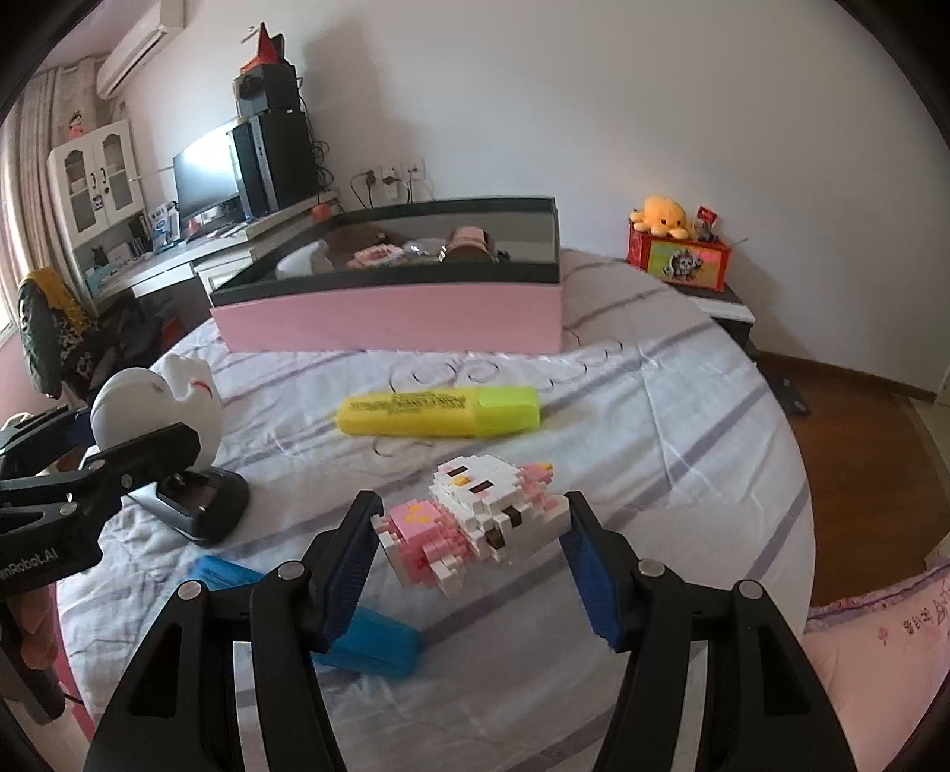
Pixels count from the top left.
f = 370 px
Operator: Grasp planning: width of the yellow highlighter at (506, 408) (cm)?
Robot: The yellow highlighter at (506, 408) is approximately 2.3 cm in width.
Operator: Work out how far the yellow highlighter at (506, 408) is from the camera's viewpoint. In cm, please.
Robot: The distance between the lens and the yellow highlighter at (506, 408) is 16.7 cm.
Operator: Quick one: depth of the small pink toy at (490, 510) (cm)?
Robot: The camera sees the small pink toy at (490, 510) at a depth of 9.0 cm.
